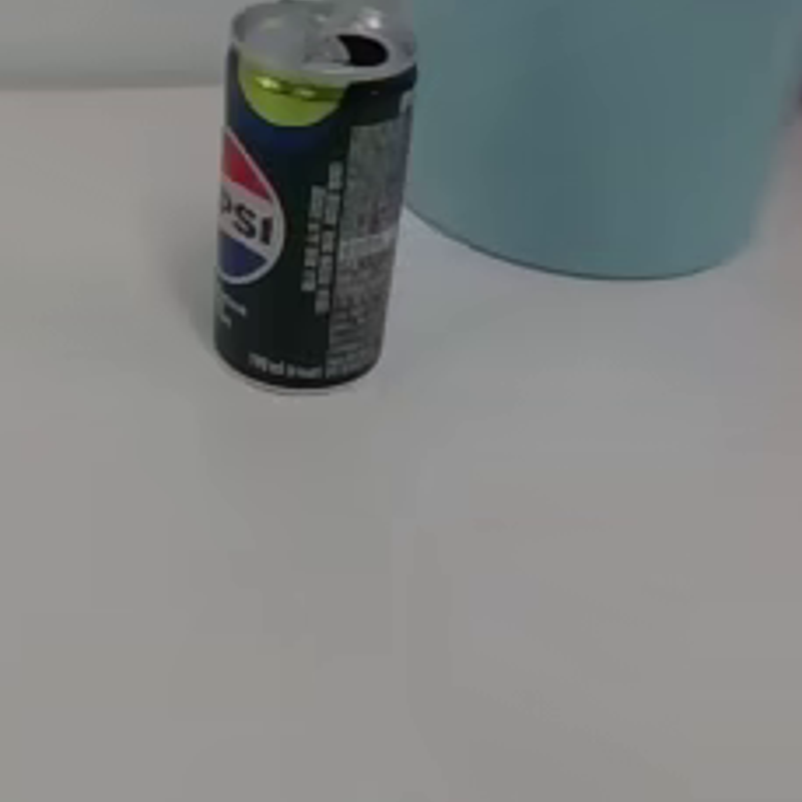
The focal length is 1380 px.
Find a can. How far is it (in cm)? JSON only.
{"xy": [316, 120], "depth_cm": 36.1}
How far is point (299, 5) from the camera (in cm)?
38.9
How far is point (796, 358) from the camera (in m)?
0.46
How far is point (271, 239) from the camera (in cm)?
38.4
